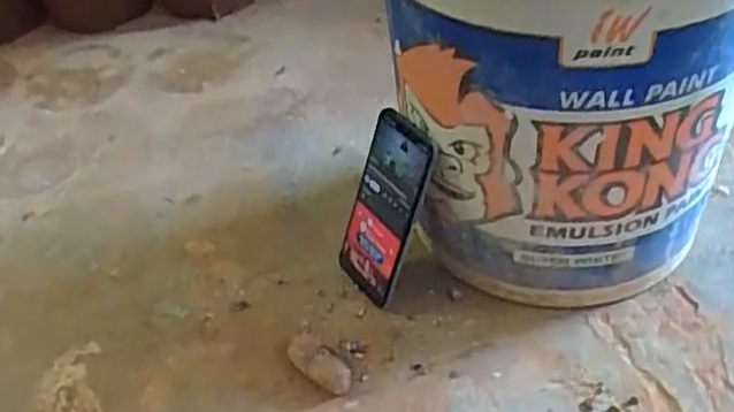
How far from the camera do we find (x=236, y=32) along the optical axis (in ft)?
3.34

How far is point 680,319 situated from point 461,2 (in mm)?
316

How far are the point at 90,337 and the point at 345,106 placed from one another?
1.357ft

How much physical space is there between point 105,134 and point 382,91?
333mm

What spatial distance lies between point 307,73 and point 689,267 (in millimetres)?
507

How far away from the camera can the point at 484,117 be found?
53.7 cm

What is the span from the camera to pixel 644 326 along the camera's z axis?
0.63m

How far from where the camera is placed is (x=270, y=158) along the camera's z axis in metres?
0.83

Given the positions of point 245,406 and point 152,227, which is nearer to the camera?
point 245,406

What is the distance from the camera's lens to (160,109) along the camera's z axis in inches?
36.51

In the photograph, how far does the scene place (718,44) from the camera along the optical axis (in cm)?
48.5

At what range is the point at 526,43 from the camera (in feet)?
1.58

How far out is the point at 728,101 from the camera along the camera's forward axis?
0.55 metres

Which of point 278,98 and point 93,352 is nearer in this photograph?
point 93,352

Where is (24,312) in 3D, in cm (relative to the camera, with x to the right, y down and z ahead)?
(-31.9, 9.9, 71.5)

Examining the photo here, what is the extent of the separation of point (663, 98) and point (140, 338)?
1.509 ft

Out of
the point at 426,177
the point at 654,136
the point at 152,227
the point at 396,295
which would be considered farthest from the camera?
the point at 152,227

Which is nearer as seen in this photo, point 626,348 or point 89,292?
point 626,348

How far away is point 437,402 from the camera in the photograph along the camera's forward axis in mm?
596

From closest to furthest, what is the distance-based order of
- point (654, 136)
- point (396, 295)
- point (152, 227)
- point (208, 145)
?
1. point (654, 136)
2. point (396, 295)
3. point (152, 227)
4. point (208, 145)

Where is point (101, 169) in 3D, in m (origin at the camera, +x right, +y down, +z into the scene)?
(-0.296, -0.040, 0.856)

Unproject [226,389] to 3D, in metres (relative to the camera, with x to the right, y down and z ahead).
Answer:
(-0.114, 0.148, 0.618)

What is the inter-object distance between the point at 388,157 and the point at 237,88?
377 millimetres
